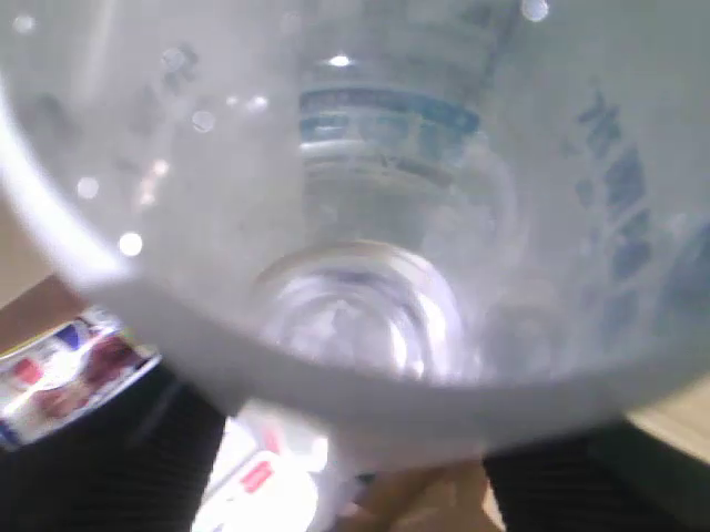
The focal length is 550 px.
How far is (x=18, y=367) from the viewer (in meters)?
0.439

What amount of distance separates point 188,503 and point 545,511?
60 mm

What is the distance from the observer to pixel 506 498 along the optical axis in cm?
10.2

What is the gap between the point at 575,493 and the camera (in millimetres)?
75

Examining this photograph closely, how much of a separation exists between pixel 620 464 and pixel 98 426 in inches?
2.79

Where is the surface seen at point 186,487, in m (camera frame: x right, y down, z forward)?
(-0.029, 0.042, 0.095)

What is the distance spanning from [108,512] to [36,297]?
0.500m

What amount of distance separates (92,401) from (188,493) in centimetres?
36.3

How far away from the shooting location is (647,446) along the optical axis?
76 millimetres

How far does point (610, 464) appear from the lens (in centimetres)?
7.0

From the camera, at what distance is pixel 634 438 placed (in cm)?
7.9

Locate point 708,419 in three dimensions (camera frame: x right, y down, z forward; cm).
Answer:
(21.7, 10.7, 33.7)

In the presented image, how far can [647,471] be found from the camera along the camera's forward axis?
6.8 centimetres

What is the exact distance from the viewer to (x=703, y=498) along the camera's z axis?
0.061 metres

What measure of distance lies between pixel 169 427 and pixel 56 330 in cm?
43.7

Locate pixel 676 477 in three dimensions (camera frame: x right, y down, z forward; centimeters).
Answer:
(3.9, 2.8, 6.7)

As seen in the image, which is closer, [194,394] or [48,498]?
[48,498]

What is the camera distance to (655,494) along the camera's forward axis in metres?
0.062
